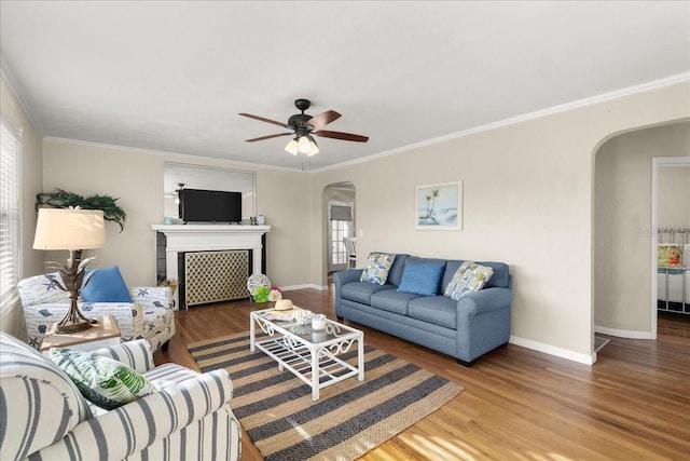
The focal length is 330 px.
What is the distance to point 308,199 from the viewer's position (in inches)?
270

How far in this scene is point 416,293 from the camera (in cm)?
374

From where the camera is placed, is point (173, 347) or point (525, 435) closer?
point (525, 435)

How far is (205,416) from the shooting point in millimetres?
1471

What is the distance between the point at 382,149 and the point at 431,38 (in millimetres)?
2928

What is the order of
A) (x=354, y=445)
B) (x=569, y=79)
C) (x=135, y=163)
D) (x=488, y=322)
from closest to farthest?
(x=354, y=445) < (x=569, y=79) < (x=488, y=322) < (x=135, y=163)

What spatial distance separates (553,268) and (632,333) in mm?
1519

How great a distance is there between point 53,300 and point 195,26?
255 cm

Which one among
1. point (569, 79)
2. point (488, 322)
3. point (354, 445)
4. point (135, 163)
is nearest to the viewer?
point (354, 445)

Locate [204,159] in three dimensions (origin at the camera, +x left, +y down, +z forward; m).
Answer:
(2.36, -1.19, 5.53)

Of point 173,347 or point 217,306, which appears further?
point 217,306

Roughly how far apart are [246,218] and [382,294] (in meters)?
3.31

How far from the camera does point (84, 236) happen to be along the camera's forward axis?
2156 mm

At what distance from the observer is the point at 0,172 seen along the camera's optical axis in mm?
2752

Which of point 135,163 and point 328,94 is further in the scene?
point 135,163

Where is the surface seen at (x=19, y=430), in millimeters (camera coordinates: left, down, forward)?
(867, 532, 880)

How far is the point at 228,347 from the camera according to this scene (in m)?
3.48

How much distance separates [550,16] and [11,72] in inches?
150

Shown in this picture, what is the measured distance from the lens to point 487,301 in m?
3.07

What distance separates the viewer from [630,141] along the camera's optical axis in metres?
3.79

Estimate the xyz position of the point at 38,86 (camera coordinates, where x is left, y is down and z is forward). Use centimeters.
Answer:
(261, -122, 281)

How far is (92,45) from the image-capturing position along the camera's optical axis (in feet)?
7.14

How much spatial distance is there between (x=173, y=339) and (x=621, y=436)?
4.04 metres
